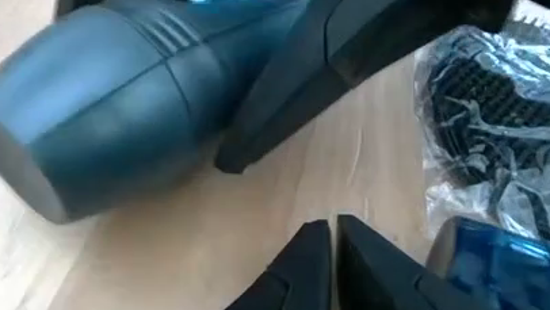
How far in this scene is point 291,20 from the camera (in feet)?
0.39

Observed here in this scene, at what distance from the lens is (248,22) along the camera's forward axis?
0.11 m

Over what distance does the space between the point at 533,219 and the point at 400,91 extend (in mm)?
61

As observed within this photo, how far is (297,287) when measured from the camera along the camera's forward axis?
6.8 cm

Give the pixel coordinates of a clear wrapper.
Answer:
[535,127]

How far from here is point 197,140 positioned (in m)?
0.10

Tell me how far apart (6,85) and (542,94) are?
0.14 m

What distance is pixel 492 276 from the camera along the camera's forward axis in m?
0.08

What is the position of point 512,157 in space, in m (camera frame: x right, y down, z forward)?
(0.067, 0.001, 0.122)

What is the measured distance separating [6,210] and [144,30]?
0.209 feet

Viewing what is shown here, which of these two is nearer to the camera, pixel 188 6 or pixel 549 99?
pixel 188 6

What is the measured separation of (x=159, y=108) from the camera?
94mm

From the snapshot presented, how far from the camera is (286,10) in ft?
0.39

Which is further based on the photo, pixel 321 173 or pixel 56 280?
pixel 321 173

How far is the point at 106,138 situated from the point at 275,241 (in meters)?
0.05

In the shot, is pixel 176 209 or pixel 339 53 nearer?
pixel 339 53

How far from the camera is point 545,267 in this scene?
84 millimetres

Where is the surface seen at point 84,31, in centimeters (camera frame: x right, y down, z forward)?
(-4.1, -2.7, 9.6)
